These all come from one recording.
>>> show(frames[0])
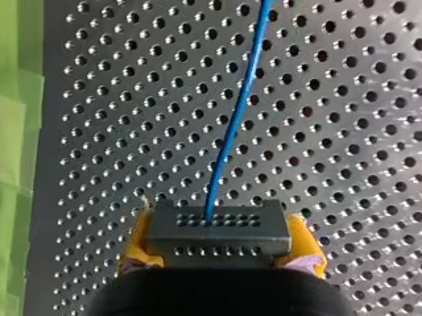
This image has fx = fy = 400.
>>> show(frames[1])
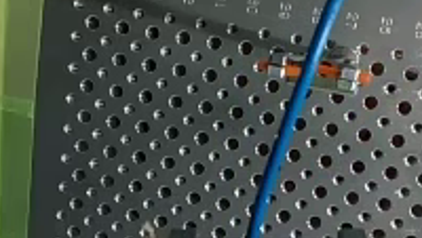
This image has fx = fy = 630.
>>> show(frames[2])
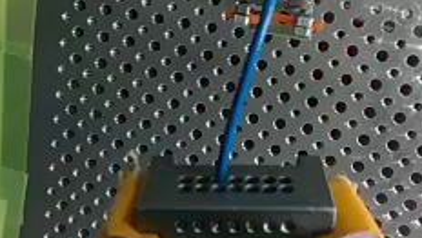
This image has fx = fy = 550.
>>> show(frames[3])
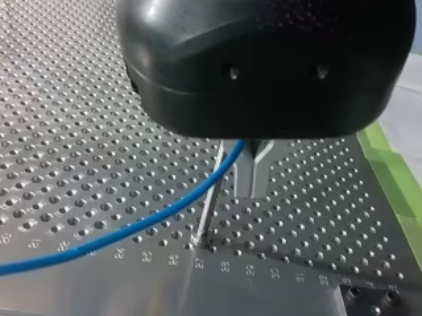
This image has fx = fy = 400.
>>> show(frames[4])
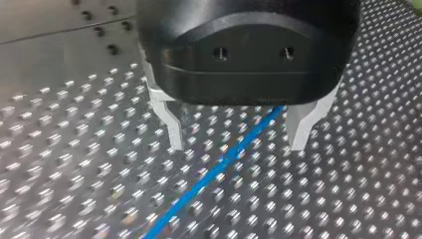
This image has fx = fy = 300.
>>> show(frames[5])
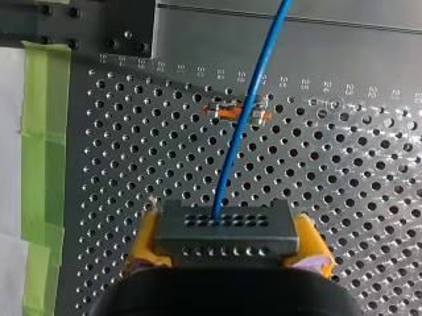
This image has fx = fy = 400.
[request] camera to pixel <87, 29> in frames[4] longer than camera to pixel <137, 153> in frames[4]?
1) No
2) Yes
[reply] 2
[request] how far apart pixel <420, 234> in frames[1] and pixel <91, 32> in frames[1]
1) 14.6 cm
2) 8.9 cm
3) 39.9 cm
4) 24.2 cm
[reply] 4
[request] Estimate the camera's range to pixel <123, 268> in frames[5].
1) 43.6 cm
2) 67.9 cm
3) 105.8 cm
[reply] 1
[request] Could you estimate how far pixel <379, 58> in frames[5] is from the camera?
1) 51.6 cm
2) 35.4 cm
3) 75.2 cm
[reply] 2
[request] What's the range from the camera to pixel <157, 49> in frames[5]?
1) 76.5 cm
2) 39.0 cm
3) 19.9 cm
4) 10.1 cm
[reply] 2
